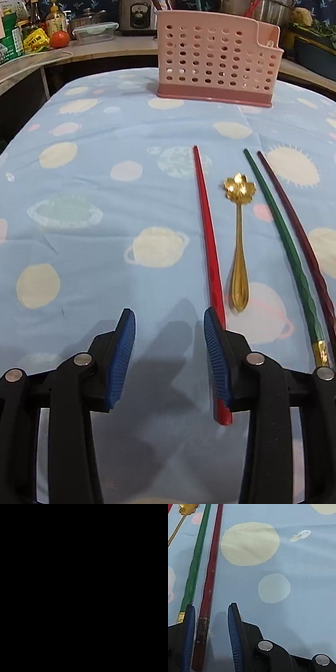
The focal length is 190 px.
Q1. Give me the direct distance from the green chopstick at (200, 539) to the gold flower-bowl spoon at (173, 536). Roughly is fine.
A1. approximately 0.04 meters

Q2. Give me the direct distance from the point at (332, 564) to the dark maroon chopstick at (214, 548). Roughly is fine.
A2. approximately 0.10 meters

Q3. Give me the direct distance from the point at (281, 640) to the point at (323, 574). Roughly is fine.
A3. approximately 0.06 meters

